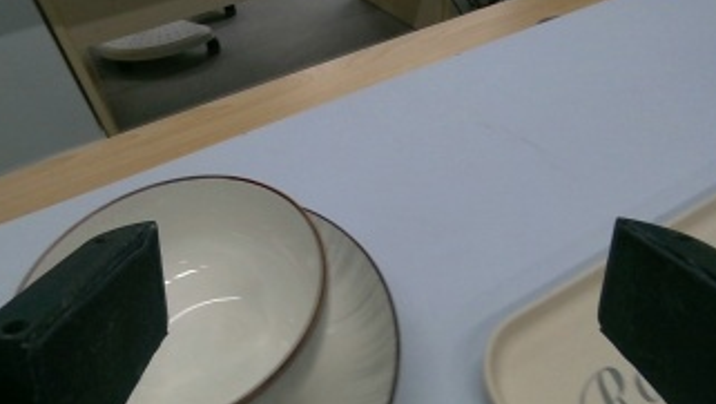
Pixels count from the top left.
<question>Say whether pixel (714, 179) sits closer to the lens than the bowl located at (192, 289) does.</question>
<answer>No.</answer>
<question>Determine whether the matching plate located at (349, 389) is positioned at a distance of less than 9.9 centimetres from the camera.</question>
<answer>No.</answer>
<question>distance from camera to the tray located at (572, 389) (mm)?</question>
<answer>Somewhere near 207 millimetres.</answer>
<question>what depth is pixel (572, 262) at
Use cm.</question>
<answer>That's 25.8 centimetres.</answer>
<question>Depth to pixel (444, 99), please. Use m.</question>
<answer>I'd estimate 0.376 metres.</answer>
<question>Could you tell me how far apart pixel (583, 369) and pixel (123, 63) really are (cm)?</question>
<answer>186.7 centimetres or so.</answer>
